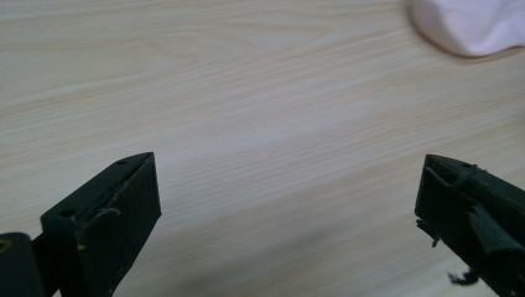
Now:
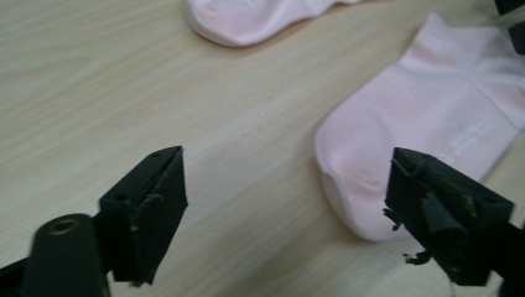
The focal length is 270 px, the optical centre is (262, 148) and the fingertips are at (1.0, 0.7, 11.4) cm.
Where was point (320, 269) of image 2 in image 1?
out of view
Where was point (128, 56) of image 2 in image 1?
[362, 36]
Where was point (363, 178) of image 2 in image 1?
out of view
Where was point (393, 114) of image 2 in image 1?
out of view
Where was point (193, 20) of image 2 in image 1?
[428, 18]
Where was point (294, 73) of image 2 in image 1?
[514, 92]
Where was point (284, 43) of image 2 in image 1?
[500, 63]
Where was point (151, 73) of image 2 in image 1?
[384, 57]
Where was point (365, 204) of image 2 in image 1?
out of view
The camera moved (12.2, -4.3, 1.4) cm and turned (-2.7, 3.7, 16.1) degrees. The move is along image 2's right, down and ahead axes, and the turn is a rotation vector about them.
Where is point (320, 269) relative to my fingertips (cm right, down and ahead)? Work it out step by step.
In image 1: out of view, so can't triangulate
Estimated depth ≈ 12.6 cm
Right of the camera = (x - centre x) × depth / focal length = (320 - 262) × 12.6 / 270 = 2.7 cm
Down from the camera = (y - centre y) × depth / focal length = (269 - 148) × 12.6 / 270 = 5.6 cm
From the fingertips = (right, down, depth) - fingertips = (2.7, 5.6, 12.6) - (1.0, 0.7, 11.4) = (1.7, 4.9, 1.2) cm
Between the fingers? no
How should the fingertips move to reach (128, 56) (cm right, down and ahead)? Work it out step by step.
In image 1: (362, 36)
Lens distortion: small
With the camera's turn undone = (362, 36) rotated by (2.7, -3.7, -16.1) degrees = (308, 2)
Parallax in x = 308 - 128 = 180 px
Pixels from centre = 308 - 262 = 46 px
Depth = (focal length × move right - pixels from centre × move ahead) / parallax = (270 × 12.2 - 46 × 1.4) / 180 = (3294 - 64.4) / 180 = 3229.6 / 180 = 17.9 cm
Right of the camera ≈ -9.0 cm
Down from the camera ≈ -6.2 cm
From the fingertips = (right, down, depth) - fingertips = (-9.0, -6.2, 17.9) - (1.0, 0.7, 11.4) = (-10.0, -6.9, 6.5) cm
Between the fingers? no
